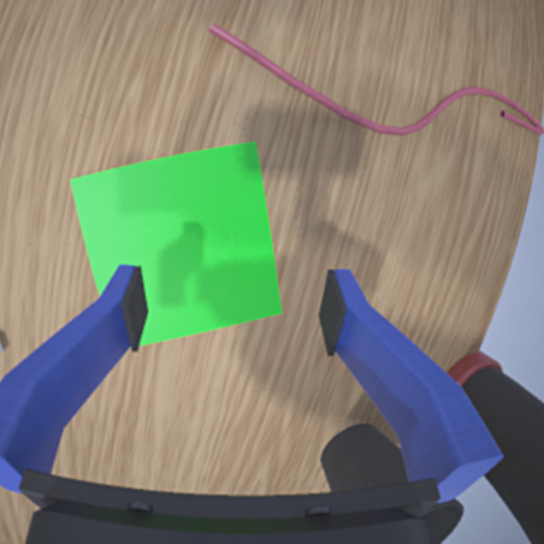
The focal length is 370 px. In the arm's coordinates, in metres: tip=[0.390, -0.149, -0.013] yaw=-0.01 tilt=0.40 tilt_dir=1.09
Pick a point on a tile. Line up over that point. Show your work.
Tile: at (186, 237)
Spot straight below the gripper: (208, 246)
Error right in the image ~ -0.013 m
Error up in the image ~ 0.005 m
Image right, in the arm's axes = (cos(yaw), sin(yaw)) = (cos(-0.01), sin(-0.01)) = (1.000, -0.010)
Image up, in the arm's axes = (-sin(yaw), cos(yaw)) = (0.010, 1.000)
Move = error right * image right + error up * image up = -0.013 * (1.000, -0.010) + 0.005 * (0.010, 1.000) = (-0.013, 0.005) m
Goal = tip + move = (0.390, -0.149) + (-0.013, 0.005) = (0.377, -0.144) m
Length of the move = sqrt((-0.013)**2 + 0.005**2) = 0.014 m
Lined up before the move (within 0.02 m)? 0.014 < 0.02, so yes
